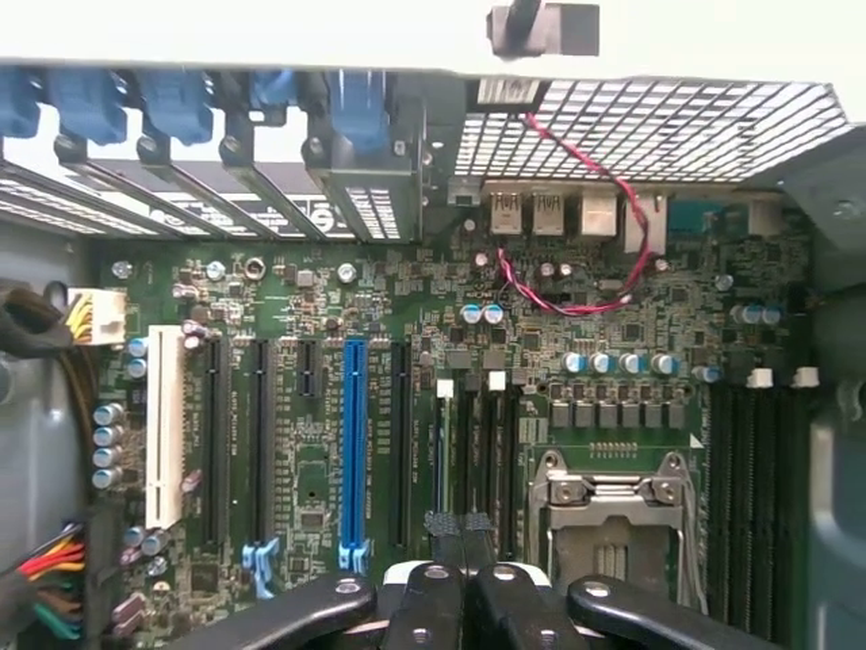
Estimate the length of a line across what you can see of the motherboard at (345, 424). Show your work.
Real size: about 27.1 cm
Endpoints: (105, 443), (708, 397)
Size in the image = sqrt((708 - 105)^2 + (443 - 397)^2) = 605 px
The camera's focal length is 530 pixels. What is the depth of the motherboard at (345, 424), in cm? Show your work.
Distance = focal length * real size / size in the image = 530 * 27.1 / 605 = 23.7 cm
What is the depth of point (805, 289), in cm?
24.4
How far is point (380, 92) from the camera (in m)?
0.118
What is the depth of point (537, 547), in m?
0.239
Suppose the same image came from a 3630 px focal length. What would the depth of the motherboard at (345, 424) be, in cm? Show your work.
Distance = focal length * real size / size in the image = 3630 * 27.1 / 605 = 162.6 cm
